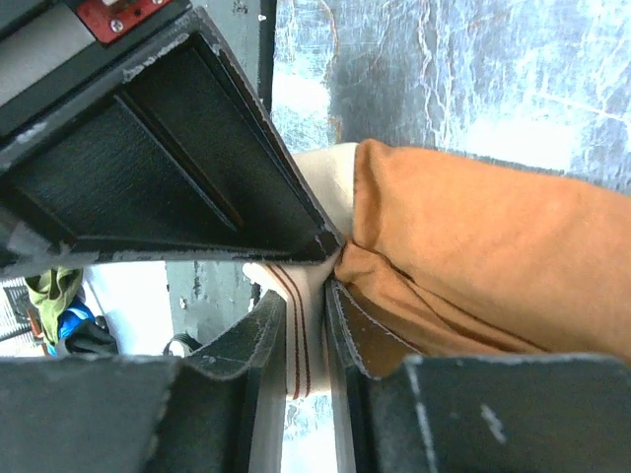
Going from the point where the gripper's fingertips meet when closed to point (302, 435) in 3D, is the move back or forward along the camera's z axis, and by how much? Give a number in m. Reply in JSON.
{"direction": "forward", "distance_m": 0.075}

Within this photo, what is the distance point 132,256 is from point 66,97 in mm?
38

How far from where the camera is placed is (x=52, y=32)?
0.08 m

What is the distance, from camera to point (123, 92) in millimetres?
82

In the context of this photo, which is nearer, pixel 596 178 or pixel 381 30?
pixel 596 178

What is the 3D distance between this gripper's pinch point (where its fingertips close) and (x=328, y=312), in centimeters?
4.0

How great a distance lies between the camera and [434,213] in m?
0.11

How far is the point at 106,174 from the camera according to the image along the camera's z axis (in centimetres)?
9.0

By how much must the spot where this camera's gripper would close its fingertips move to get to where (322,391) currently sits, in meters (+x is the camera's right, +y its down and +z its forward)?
(0.005, 0.037, -0.005)

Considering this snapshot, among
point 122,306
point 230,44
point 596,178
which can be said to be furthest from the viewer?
point 122,306

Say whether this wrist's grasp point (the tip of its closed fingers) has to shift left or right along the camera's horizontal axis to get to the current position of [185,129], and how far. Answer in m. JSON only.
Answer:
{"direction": "left", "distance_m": 0.029}

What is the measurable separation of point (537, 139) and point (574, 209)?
19mm

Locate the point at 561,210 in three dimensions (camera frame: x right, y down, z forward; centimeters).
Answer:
(5.8, -0.6, 9.0)

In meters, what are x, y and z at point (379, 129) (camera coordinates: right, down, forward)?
(0.021, -0.035, 0.126)

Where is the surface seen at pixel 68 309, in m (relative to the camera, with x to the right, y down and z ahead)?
(-0.364, 0.108, 0.567)

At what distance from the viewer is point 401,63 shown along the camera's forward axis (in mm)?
114

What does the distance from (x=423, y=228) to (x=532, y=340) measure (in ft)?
0.14

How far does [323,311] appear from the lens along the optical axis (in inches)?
5.23

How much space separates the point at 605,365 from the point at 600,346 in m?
0.07

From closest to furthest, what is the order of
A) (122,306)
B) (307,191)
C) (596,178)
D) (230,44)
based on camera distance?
(596,178)
(307,191)
(230,44)
(122,306)

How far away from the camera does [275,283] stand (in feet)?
0.41

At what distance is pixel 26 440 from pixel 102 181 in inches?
2.84

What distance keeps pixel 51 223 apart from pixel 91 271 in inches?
20.43

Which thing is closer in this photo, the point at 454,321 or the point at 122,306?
the point at 454,321

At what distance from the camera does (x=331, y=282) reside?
139 mm

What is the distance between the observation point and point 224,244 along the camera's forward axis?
4.30 inches

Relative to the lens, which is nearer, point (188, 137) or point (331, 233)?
point (188, 137)
